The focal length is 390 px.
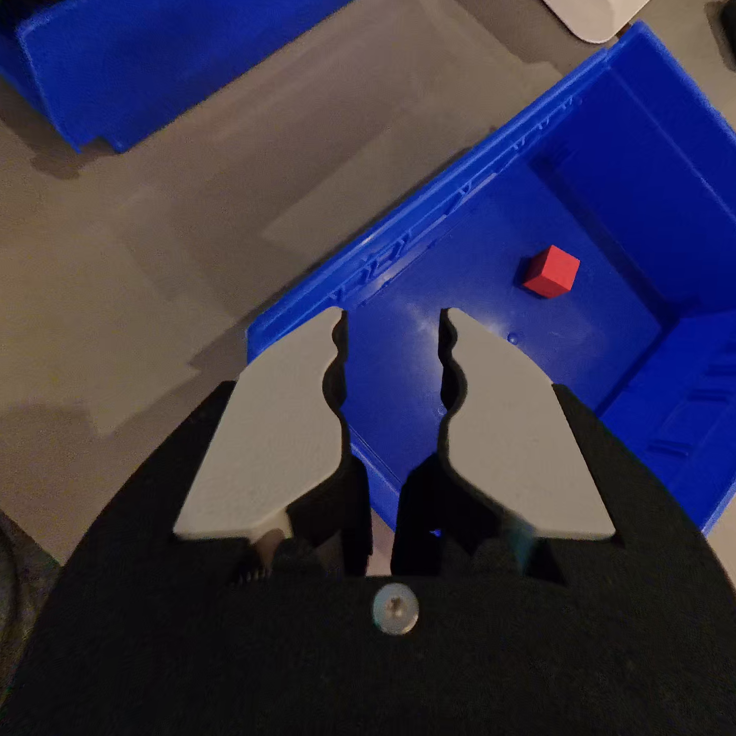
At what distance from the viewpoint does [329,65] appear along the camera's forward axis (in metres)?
0.277

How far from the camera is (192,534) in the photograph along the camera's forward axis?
0.066m

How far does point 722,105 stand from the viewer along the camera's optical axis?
33.3 centimetres

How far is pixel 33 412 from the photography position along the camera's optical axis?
238 mm

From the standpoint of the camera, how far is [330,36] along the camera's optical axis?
279mm

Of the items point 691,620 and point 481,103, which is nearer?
point 691,620

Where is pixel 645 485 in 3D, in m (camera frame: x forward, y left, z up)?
(0.069, -0.050, -0.021)

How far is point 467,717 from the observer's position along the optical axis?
0.044 m

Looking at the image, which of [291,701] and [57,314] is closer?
[291,701]

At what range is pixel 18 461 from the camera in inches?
9.29

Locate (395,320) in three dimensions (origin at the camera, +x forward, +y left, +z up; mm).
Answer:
(272, -21, 34)

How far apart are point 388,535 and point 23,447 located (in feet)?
0.713

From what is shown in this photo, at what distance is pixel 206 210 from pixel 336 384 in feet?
0.703

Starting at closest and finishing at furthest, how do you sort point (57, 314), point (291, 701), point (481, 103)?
point (291, 701) → point (57, 314) → point (481, 103)

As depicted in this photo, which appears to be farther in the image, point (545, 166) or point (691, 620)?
point (545, 166)

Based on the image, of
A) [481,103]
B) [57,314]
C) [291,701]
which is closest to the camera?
[291,701]

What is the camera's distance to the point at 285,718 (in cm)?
4.5

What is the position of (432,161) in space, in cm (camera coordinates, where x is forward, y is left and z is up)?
(28.5, -5.0, 15.9)

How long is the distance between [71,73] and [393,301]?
0.660 ft

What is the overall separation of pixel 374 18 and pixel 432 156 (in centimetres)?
11.8

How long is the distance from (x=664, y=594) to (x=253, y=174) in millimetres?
293

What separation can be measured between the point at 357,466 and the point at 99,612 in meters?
0.165

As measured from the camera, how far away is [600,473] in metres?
0.071
